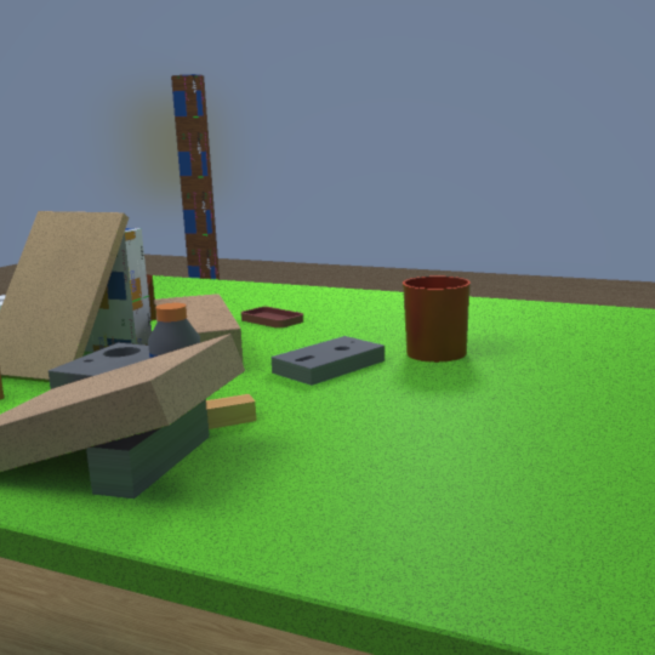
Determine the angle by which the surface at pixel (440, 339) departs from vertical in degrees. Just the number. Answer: 2
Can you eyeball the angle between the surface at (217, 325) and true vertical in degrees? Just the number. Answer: 88
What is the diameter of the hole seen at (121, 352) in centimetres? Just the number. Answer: 4
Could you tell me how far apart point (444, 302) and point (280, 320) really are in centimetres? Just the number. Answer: 31
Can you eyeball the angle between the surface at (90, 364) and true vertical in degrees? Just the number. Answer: 89
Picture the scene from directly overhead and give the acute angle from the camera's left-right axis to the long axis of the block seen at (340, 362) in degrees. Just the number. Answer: 43
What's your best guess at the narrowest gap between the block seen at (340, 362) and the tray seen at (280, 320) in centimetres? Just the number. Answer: 16
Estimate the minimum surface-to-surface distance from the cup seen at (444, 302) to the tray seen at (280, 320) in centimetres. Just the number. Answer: 22
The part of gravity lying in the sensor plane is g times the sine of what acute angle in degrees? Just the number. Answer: 76
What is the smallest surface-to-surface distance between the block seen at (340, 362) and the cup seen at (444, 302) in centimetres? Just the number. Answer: 3
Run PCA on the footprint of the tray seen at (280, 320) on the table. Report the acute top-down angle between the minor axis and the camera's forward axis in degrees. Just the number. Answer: 44
